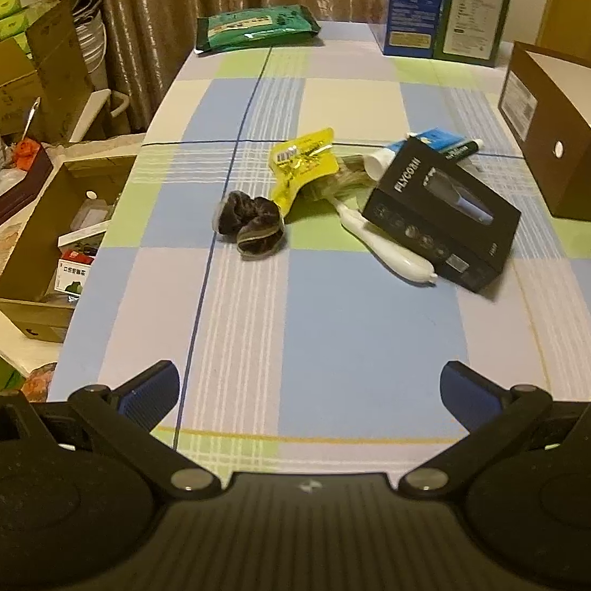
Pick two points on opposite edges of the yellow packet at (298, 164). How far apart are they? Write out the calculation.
True size: about 8.4 cm
Edges: (274, 186), (333, 134)
Size in the image = sqrt((333 - 274)^2 + (186 - 134)^2) = 79 px
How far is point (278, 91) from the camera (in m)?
0.537
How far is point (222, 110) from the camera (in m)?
0.505
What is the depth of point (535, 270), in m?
0.347
